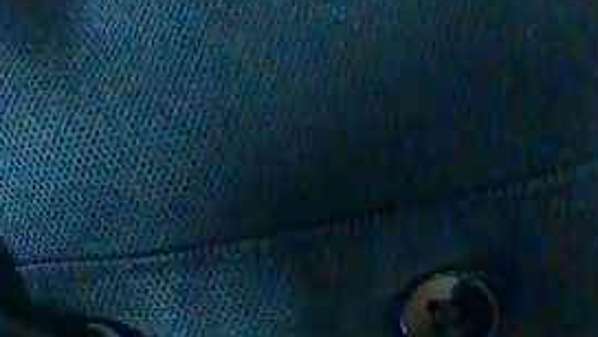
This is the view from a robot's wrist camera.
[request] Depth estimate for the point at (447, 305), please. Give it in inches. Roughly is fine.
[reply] 4 inches
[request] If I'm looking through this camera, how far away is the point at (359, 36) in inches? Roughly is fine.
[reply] 4 inches
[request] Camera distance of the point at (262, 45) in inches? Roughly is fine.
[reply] 4 inches
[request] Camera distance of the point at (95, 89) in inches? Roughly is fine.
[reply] 3 inches
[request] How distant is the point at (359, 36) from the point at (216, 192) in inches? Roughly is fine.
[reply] 1 inch
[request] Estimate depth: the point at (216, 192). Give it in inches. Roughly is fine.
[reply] 4 inches
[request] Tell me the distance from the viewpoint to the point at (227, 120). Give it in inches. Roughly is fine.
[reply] 4 inches
